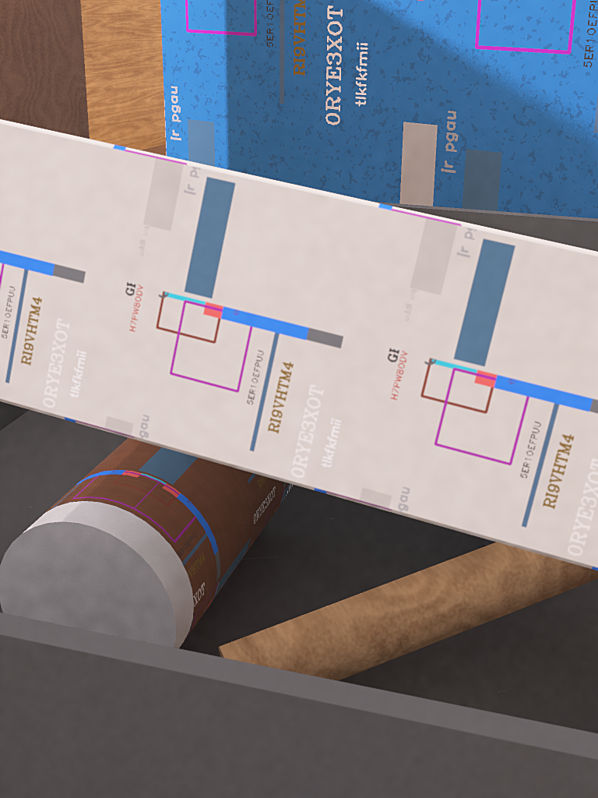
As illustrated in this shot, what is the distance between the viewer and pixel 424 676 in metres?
0.386

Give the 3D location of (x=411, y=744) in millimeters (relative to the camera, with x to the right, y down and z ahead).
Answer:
(20, 60, 188)

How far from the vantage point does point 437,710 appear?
18.9 centimetres

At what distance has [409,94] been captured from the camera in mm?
819

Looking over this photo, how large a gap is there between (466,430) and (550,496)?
20 mm

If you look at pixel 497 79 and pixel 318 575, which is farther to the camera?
pixel 497 79

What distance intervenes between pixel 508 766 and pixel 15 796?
4.10 inches

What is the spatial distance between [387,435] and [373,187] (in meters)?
0.676

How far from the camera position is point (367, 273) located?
0.674 ft

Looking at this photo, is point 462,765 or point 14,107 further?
point 14,107

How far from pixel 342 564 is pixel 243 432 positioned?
0.820 feet

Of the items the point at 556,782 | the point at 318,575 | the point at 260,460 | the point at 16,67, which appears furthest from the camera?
the point at 16,67

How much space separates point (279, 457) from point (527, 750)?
2.82 inches

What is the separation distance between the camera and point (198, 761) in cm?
20.5

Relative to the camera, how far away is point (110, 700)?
0.675 ft

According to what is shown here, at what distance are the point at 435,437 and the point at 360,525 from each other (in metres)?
0.285

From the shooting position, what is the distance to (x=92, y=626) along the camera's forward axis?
0.366 m

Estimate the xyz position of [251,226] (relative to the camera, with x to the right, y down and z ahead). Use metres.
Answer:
(-0.009, -0.033, 0.210)

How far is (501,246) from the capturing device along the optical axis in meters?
0.199

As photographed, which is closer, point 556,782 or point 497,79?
point 556,782

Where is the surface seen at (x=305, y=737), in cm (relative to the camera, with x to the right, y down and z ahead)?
(0.1, 6.1, 19.5)

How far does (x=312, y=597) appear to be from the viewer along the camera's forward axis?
43.3 cm

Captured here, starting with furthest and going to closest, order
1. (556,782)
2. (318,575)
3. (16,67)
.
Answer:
(16,67)
(318,575)
(556,782)
